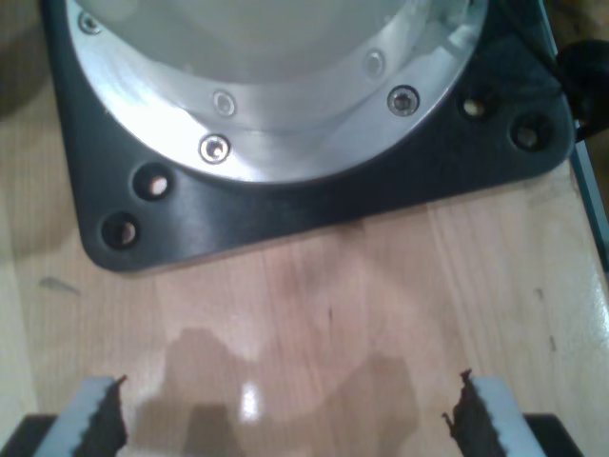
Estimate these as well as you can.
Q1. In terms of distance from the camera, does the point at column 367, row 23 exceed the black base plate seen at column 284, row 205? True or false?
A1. false

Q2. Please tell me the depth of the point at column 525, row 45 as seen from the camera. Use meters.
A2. Approximately 0.164 m.

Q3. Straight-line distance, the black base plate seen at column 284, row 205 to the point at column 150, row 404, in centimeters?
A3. Approximately 7.0 cm.

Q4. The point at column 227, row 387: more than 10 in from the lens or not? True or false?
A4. false

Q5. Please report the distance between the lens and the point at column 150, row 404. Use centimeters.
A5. It's roughly 17.0 cm from the lens.

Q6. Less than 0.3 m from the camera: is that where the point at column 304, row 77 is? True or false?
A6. true

